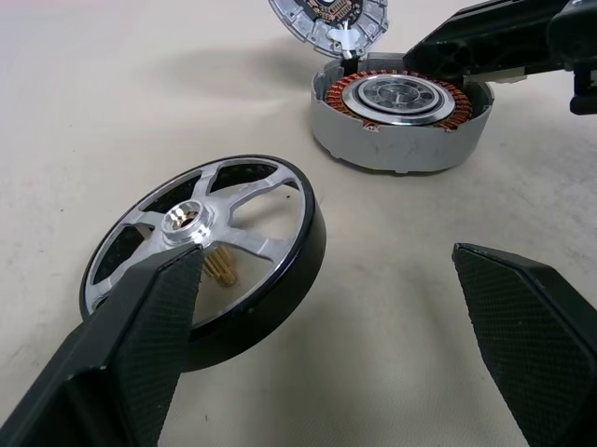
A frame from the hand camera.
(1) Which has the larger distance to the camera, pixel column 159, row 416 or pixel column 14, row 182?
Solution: pixel column 14, row 182
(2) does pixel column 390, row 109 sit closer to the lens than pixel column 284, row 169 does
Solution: no
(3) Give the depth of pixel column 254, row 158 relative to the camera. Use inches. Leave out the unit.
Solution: 5.5
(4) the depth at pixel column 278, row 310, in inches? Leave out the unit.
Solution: 4.1
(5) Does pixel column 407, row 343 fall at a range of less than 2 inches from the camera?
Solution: no
